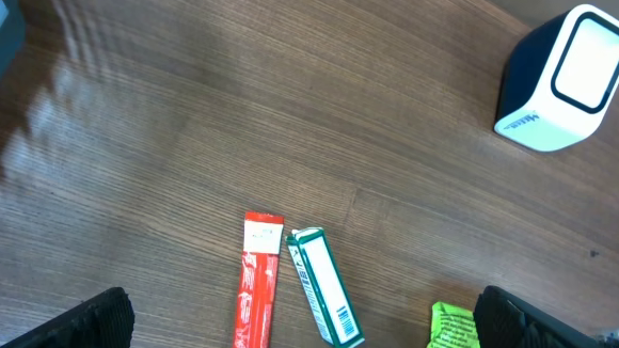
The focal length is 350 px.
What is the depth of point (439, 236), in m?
0.344
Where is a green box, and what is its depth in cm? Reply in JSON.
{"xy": [339, 327], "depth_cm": 26.7}
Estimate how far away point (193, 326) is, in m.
0.269
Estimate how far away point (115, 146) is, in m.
0.273
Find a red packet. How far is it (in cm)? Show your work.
Pixel: (264, 225)
Endpoints: (238, 292), (273, 296)
Apparent size = √((273 − 238)² + (296 − 292)²) = 35 px
Actual size ≈ 2.8 cm
Distance from the camera = focal length × actual size / apparent size = 350 × 2.8 / 35 = 28.0 cm
